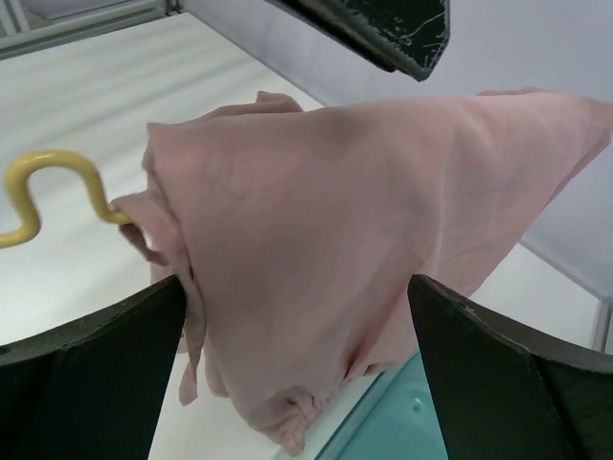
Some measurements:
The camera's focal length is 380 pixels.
| the metal hook lateral offset from the fingertips (centimeters; use signs: + is right) | -7.0 |
| the teal bin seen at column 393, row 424 offset left or right of the jaws (centimeters; count right as positive) | 9.8 |
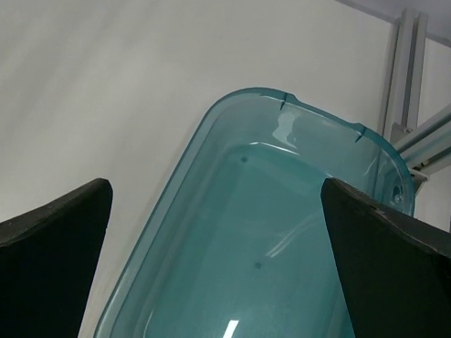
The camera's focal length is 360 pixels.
| the teal bin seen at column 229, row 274 lateral offset from the fingertips (centimeters; count right as positive) | 1.0 |
